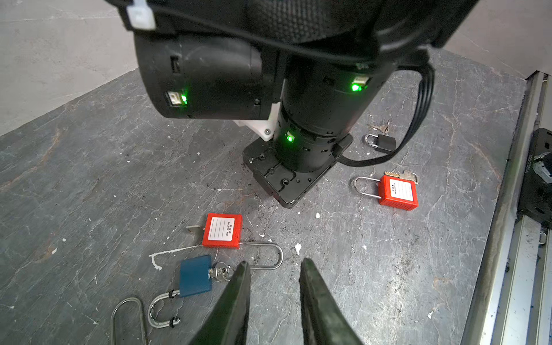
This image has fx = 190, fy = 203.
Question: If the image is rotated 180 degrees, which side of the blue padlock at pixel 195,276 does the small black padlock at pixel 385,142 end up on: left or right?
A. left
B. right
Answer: A

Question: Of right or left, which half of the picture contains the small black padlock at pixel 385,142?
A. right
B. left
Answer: A

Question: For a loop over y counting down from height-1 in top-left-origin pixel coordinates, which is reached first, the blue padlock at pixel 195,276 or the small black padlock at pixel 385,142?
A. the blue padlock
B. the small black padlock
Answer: A

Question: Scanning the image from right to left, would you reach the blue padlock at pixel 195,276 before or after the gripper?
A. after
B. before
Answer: A

